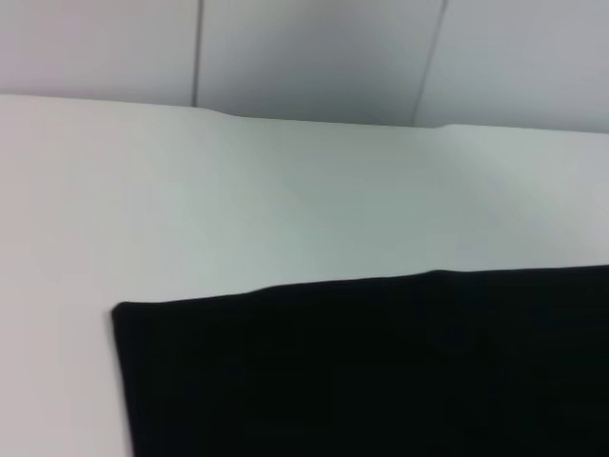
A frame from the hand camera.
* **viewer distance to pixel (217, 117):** 71 centimeters
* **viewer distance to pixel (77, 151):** 58 centimeters
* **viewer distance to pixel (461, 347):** 42 centimeters
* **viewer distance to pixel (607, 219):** 65 centimeters
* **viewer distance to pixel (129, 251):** 46 centimeters
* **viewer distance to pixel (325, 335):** 41 centimeters
